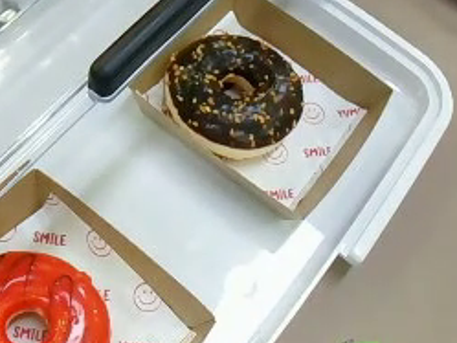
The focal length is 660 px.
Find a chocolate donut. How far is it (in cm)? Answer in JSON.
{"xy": [230, 88], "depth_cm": 44.3}
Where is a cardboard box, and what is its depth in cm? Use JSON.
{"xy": [259, 15], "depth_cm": 48.0}
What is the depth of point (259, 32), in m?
0.486
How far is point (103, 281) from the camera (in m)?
0.404
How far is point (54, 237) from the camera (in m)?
0.411
